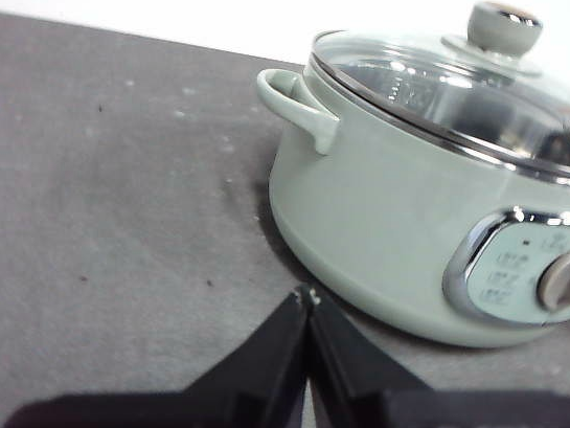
the spot at (231,366)/the spot at (290,53) closer to camera: spot at (231,366)
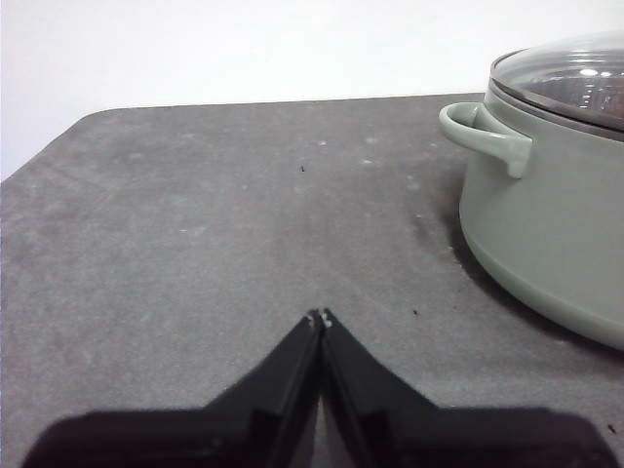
the spot at (544,307)/the spot at (380,252) closer to camera: spot at (544,307)
